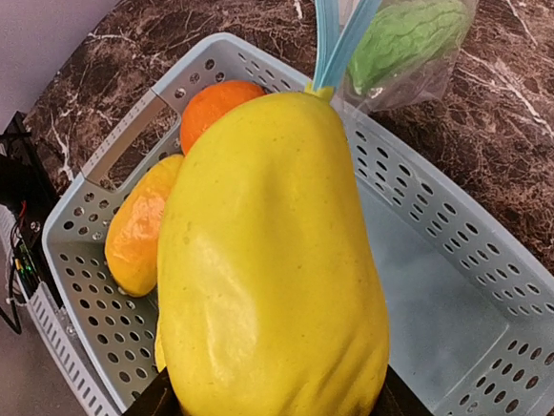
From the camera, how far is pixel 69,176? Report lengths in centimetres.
33.9 centimetres
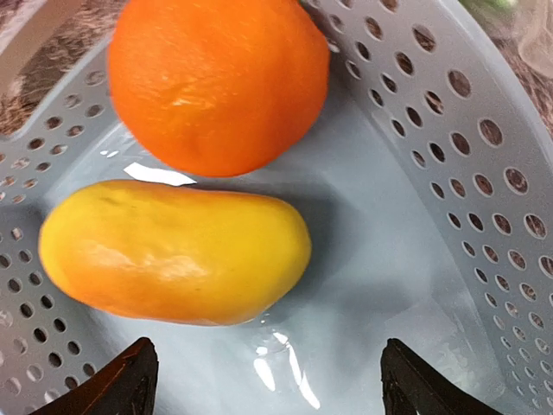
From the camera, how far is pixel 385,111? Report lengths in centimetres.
10.7 centimetres
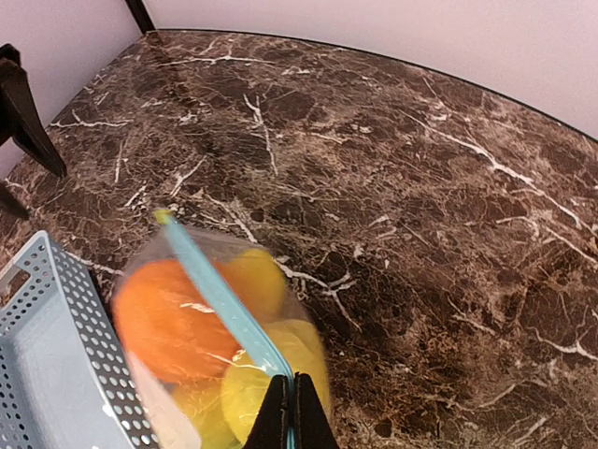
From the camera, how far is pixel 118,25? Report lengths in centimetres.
64.0 centimetres
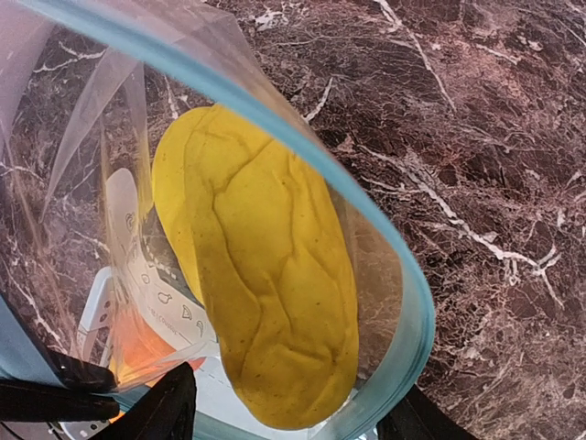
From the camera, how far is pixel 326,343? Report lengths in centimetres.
8.1 centimetres
